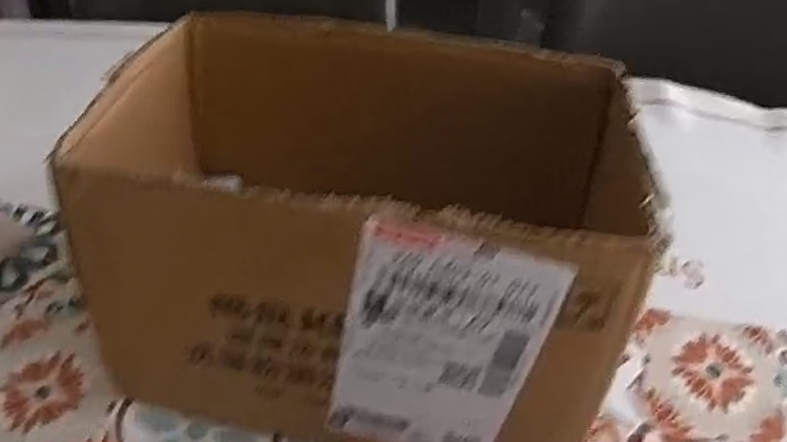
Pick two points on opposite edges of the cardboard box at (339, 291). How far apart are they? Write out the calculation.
Actual size ≈ 20.6 cm
Edges: (310, 439), (392, 33)
Size in the image = √((392 − 310)² + (439 − 33)²) = 414 px
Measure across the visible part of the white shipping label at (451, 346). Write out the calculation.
Actual size ≈ 7.5 cm
Edges: (346, 319), (530, 368)
Size in the image = √((530 − 346)² + (368 − 319)²) = 190 px
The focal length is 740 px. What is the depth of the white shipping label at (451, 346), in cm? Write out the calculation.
Distance from the camera = focal length × actual size ÷ size in the image = 740 × 7.5 ÷ 190 = 29.2 cm
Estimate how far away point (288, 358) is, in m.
0.311
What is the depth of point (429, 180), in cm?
40.4
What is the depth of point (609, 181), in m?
0.334
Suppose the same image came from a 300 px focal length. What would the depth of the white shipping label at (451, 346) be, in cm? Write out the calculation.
Distance from the camera = focal length × actual size ÷ size in the image = 300 × 7.5 ÷ 190 = 11.8 cm
